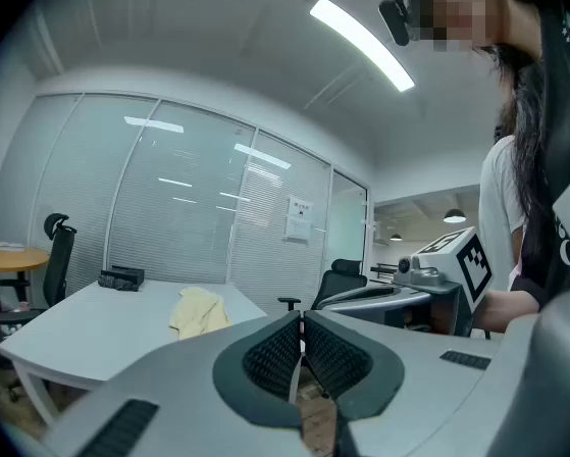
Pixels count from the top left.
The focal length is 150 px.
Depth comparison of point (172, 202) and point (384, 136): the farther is point (384, 136).
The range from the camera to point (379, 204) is 2.35 metres.
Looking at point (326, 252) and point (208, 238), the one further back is point (326, 252).
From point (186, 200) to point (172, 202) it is 0.11 metres.
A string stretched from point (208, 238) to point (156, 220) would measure 0.45 metres.
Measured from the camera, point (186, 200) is 1.17 metres away.
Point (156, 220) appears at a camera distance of 1.04 metres.
